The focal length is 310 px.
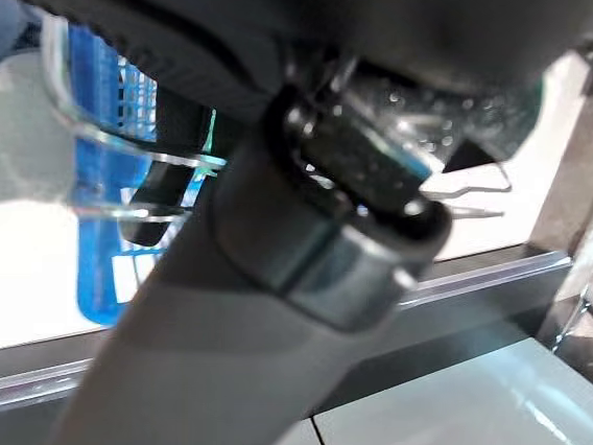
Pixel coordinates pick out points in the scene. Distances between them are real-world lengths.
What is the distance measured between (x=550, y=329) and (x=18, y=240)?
1.477 m

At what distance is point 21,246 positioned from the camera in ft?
1.741

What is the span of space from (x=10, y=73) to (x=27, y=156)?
114mm

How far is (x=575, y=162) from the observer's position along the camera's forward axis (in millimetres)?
900

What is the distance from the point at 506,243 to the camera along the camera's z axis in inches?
40.20

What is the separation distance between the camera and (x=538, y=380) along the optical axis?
0.878 m

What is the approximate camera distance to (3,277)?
53.8 cm

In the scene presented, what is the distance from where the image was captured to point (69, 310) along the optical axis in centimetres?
60.0

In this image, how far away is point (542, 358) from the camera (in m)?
0.951

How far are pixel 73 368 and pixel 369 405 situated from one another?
0.677 meters

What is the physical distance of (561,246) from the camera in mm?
954

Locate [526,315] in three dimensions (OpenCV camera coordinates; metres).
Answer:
(0.716, 0.292, 0.956)

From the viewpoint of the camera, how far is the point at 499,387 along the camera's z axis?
33.79 inches

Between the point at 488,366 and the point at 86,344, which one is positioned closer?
the point at 86,344

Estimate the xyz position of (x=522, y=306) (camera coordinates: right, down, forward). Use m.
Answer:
(0.673, 0.251, 0.917)

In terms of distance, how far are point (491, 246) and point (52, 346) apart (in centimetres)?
116.6

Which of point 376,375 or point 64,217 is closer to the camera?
point 64,217

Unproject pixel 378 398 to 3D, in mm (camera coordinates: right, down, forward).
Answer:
(220, 475, 824)

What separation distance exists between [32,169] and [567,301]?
1444mm

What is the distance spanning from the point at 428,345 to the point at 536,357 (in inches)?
16.77

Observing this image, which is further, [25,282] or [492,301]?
[492,301]
